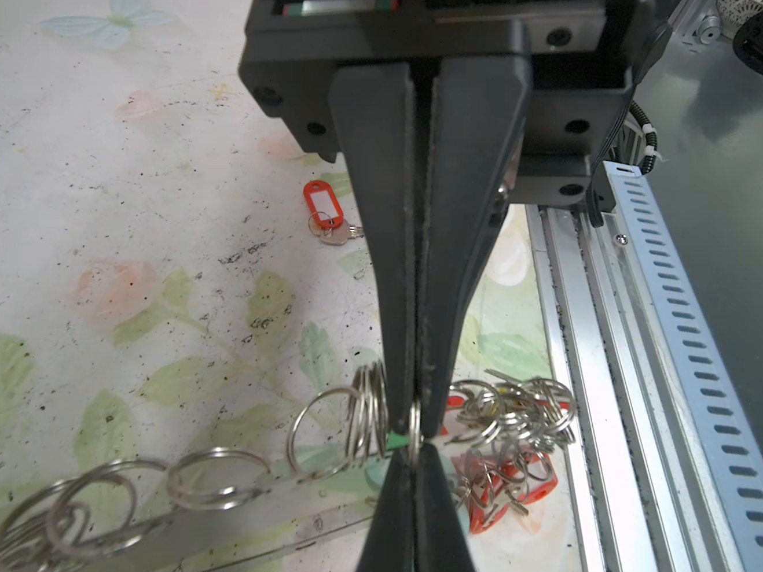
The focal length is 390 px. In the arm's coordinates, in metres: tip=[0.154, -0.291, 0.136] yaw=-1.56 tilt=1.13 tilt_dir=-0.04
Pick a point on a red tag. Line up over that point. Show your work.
Red tag: pixel (320, 197)
Going straight down, the gripper lands at: (384, 524)
Gap right in the image ~ -0.058 m
Gap up in the image ~ 0.202 m
Image right, in the arm's axes = (cos(yaw), sin(yaw)) = (cos(-1.56), sin(-1.56)) = (0.011, -1.000)
Image up, in the arm's axes = (-sin(yaw), cos(yaw)) = (1.000, 0.011)
Move = gap right * image right + gap up * image up = -0.058 * (0.011, -1.000) + 0.202 * (1.000, 0.011) = (0.201, 0.060) m
Goal = tip + move = (0.154, -0.291) + (0.201, 0.060) = (0.355, -0.231) m
Length of the move = sqrt(0.201**2 + 0.060**2) = 0.210 m
Lined up to begin with (within 0.02 m)? 0.210 >= 0.02, so no
